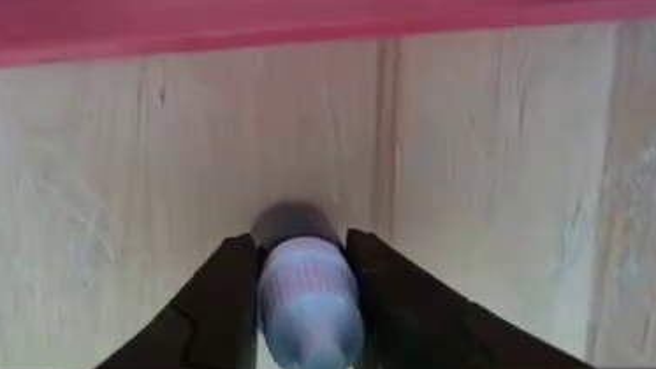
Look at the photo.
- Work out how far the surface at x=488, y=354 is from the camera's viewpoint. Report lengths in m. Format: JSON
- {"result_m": 0.066}
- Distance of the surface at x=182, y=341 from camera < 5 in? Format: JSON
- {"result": true}
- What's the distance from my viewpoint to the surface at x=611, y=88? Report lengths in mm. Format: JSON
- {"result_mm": 125}
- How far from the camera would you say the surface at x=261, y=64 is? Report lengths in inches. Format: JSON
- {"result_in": 4.5}
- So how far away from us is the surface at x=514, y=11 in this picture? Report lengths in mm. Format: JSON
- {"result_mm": 119}
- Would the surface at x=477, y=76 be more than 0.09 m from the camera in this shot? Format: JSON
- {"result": true}
